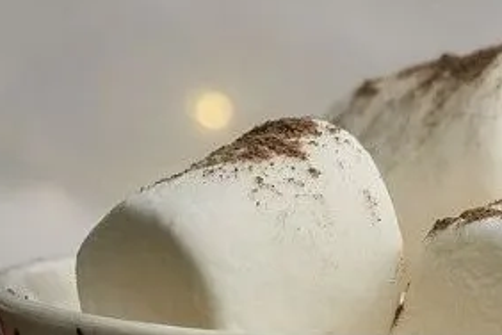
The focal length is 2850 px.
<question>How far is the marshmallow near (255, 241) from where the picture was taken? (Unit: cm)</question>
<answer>About 30.9 cm.</answer>
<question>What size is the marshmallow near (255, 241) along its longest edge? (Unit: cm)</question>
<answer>About 3.5 cm.</answer>
